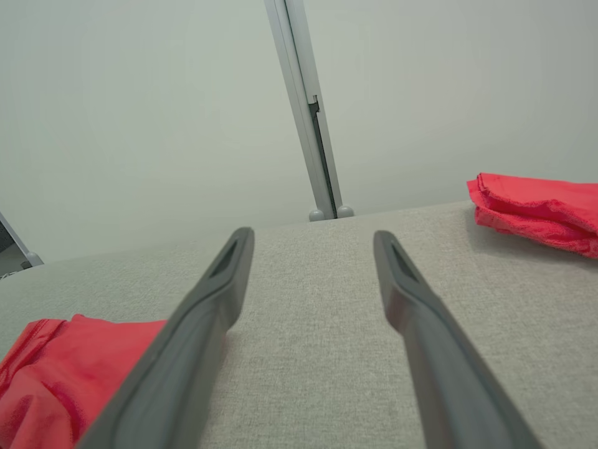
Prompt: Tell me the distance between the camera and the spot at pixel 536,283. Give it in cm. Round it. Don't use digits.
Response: twenty-four centimetres

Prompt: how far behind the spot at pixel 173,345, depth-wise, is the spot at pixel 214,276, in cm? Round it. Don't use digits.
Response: two centimetres

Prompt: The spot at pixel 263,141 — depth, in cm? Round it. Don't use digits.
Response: sixty-nine centimetres

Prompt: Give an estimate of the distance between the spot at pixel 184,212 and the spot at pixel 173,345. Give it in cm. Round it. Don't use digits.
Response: eighty-two centimetres

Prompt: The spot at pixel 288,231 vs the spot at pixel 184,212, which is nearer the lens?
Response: the spot at pixel 288,231

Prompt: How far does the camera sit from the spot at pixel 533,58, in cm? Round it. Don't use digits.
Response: fifty-one centimetres

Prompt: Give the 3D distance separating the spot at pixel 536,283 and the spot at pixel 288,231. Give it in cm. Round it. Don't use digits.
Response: thirty-one centimetres

